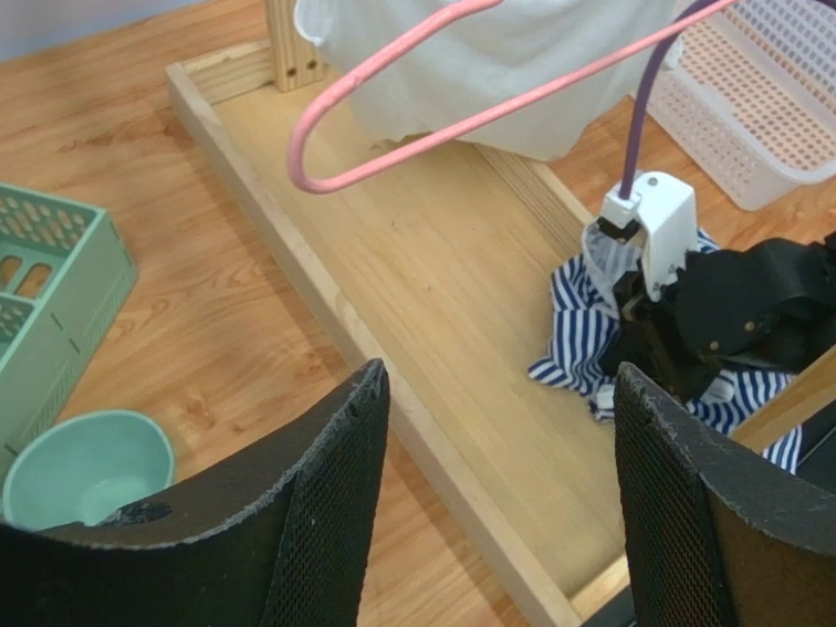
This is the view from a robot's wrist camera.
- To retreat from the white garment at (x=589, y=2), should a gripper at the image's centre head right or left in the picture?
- left
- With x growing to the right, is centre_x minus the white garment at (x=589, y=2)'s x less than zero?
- yes
